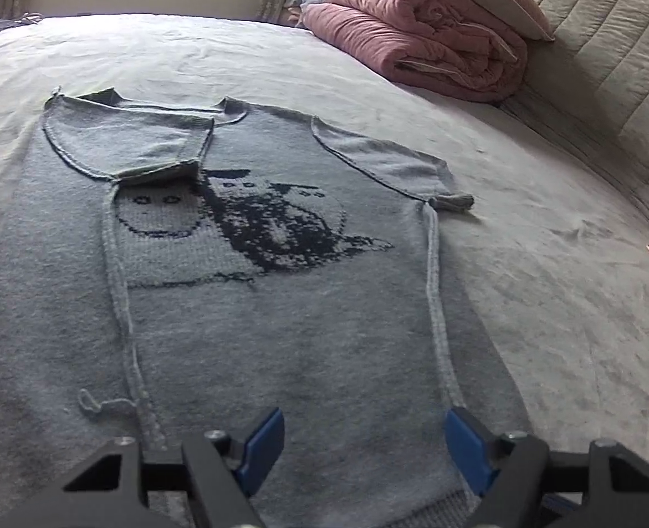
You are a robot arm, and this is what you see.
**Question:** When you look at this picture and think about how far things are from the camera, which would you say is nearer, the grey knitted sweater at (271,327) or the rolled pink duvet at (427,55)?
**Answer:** The grey knitted sweater.

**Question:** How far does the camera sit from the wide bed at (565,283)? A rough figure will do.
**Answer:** 39 cm.

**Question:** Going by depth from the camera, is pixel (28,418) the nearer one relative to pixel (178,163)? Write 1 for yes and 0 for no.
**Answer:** 1

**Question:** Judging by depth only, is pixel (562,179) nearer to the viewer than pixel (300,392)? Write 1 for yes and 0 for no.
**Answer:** 0

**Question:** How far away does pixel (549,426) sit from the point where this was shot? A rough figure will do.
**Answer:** 22 cm.

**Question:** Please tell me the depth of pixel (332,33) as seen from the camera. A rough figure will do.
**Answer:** 119 cm.

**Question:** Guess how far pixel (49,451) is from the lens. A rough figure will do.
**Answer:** 13 cm.

